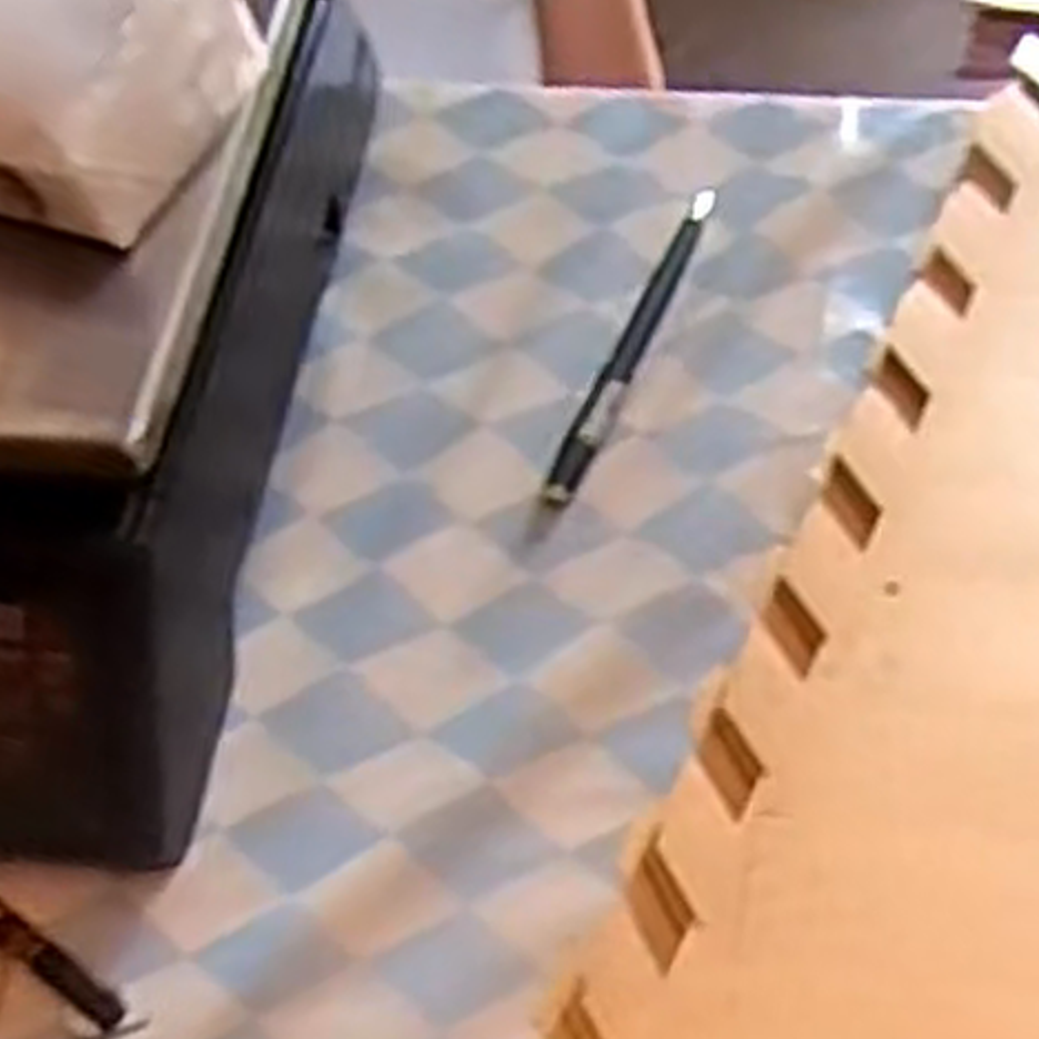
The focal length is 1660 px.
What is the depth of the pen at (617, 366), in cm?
59.2
